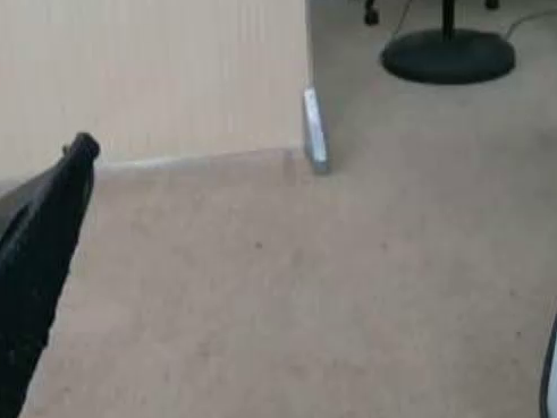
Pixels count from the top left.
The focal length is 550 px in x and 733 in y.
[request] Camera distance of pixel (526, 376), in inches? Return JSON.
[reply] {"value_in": 26.2}
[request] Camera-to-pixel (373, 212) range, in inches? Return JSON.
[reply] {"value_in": 39.7}
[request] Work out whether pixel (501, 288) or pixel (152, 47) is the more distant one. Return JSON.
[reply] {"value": "pixel (152, 47)"}
